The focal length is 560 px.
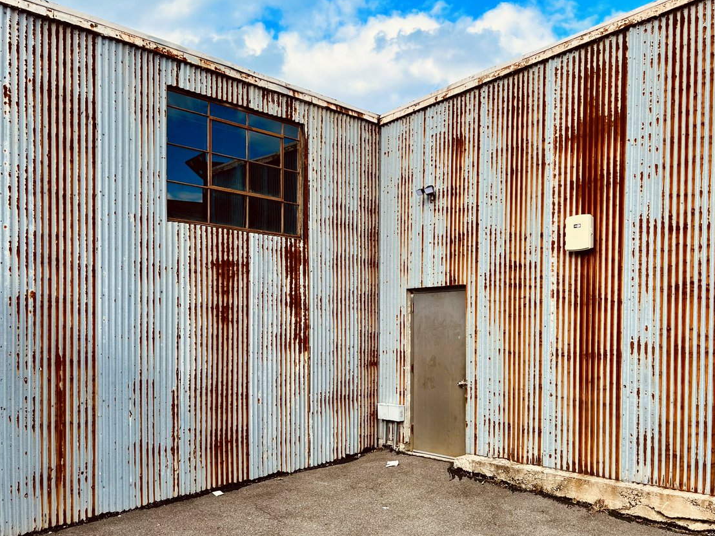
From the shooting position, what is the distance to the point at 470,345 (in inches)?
317

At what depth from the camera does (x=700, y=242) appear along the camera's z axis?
594 centimetres

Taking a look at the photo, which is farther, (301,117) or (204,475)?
(301,117)

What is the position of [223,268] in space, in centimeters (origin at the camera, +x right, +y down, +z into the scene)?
(-177, 1, 748)

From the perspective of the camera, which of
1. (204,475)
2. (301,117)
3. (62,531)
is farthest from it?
(301,117)

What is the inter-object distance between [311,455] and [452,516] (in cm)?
263

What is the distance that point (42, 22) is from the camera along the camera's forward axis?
6103 millimetres

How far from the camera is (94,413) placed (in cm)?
632

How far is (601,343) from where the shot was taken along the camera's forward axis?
21.8 ft

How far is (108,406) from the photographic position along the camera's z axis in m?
6.42

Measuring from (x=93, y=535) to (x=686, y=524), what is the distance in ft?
19.8

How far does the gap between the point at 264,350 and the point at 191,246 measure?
177 centimetres

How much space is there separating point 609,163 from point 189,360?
568cm

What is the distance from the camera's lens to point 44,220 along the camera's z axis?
6086mm

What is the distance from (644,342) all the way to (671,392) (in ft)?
1.94

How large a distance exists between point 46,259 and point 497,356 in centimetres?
563

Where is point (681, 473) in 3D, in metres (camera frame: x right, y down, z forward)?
(3.43, 2.17, 5.93)

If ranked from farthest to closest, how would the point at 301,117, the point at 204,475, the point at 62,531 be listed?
the point at 301,117 > the point at 204,475 > the point at 62,531

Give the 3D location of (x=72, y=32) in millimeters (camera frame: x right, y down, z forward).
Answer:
(-3168, -2621, 6303)

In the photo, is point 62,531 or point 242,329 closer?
point 62,531

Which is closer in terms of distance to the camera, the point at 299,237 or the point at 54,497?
the point at 54,497

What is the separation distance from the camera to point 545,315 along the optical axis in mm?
7217

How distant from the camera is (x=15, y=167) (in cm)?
592
